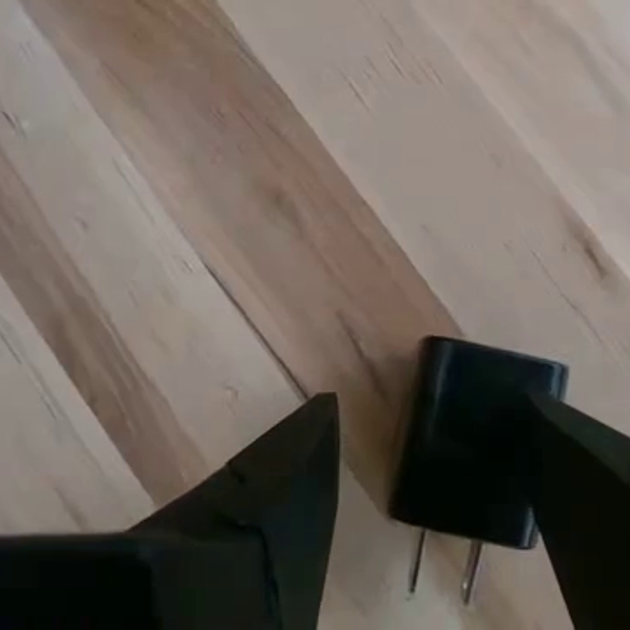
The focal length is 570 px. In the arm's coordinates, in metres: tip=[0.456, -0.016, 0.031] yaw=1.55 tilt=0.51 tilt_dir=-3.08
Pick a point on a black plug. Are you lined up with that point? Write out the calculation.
Black plug: pixel (476, 443)
Spot straight below the gripper: (441, 413)
Gap right in the picture ≈ 0.007 m
Gap up in the picture ≈ -0.006 m
Picture right, in the arm's axes = (cos(yaw), sin(yaw)) = (cos(1.55), sin(1.55)) = (0.021, 1.000)
Picture up, in the arm's axes = (-sin(yaw), cos(yaw)) = (-1.000, 0.021)
Move = gap right * picture right + gap up * picture up = 0.007 * (0.021, 1.000) + (-0.006) * (-1.000, 0.021) = (0.006, 0.007) m
New position = tip + move = (0.456, -0.016) + (0.006, 0.007) = (0.462, -0.009) m
Length of the move = sqrt(0.006^2 + 0.007^2) = 0.009 m
Lined up (within 0.02 m)? 0.009 < 0.02, so yes
